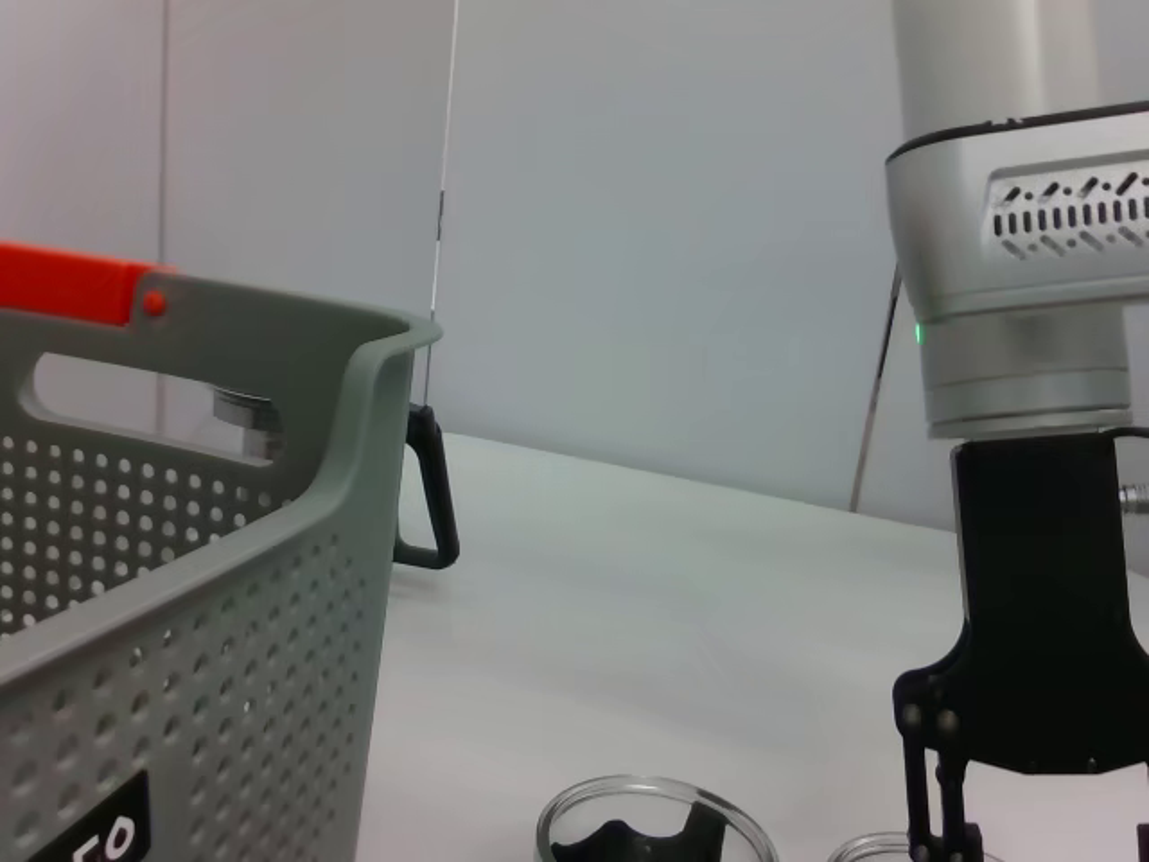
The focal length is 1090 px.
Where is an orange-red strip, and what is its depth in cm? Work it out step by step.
Position in the image: (74, 286)
Edge pixels: (67, 316), (77, 254)
Span in the image = √((77 - 67)² + (316 - 254)²) = 63 px
Real span ≈ 2.3 cm
Depth = focal length · real span / span in the image = 1090 · 2.3 / 63 = 39.8 cm
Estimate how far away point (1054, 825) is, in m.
0.468
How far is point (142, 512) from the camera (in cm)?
41.4
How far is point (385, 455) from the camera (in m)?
0.320
